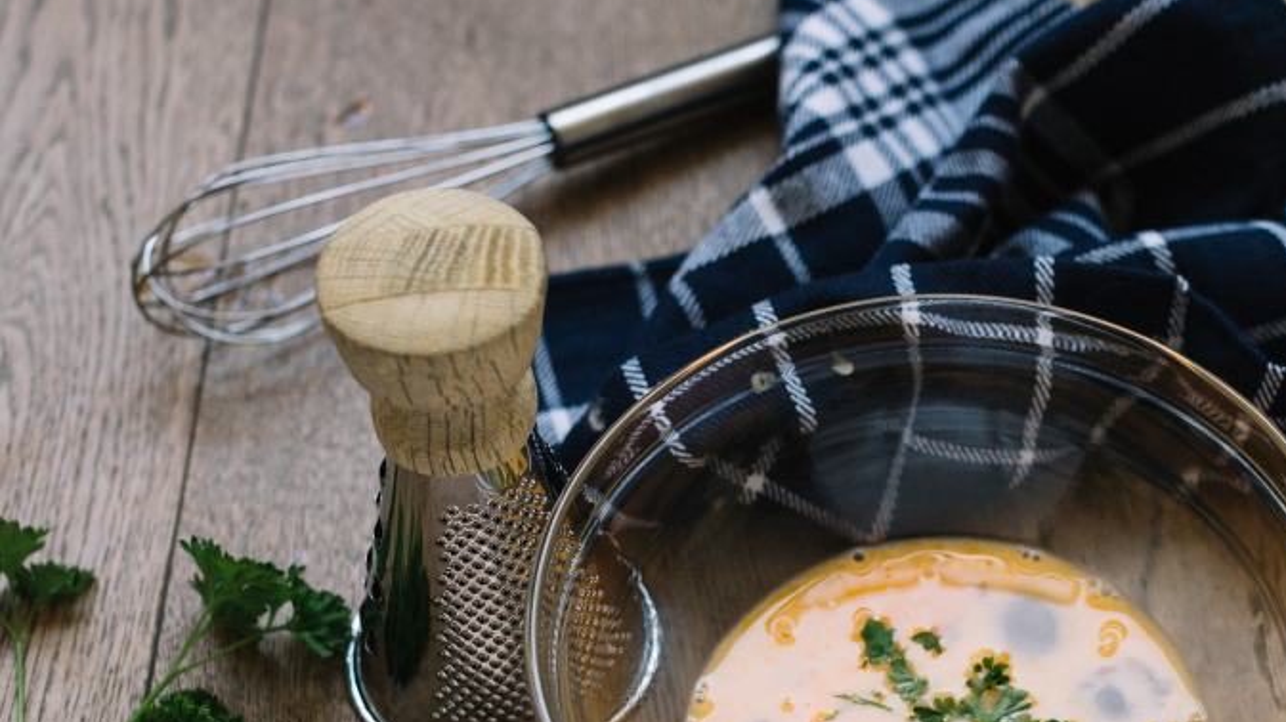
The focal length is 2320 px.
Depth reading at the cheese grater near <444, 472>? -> Somewhere near 552 mm.
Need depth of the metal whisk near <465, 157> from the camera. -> Around 736 mm.
